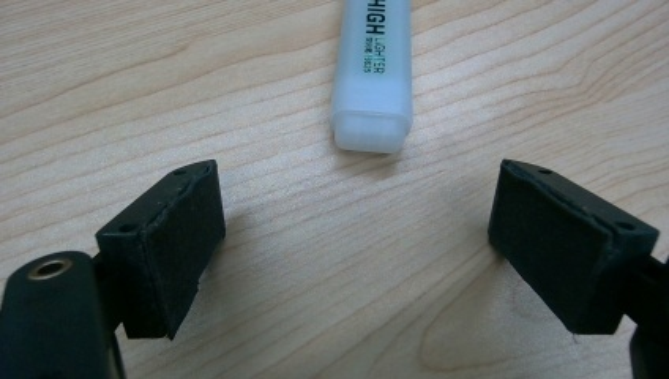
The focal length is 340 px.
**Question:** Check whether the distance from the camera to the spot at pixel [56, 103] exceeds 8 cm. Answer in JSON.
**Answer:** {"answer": true}

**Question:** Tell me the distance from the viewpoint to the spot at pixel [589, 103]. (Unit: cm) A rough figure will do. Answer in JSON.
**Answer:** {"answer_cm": 12}

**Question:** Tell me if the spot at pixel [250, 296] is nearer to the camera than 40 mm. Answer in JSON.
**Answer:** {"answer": false}

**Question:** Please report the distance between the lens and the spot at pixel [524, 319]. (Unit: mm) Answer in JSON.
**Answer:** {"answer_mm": 94}

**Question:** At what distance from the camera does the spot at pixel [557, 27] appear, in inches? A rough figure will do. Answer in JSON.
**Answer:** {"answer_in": 5}

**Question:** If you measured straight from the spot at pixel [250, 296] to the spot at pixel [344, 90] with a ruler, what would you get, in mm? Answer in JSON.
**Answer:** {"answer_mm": 67}

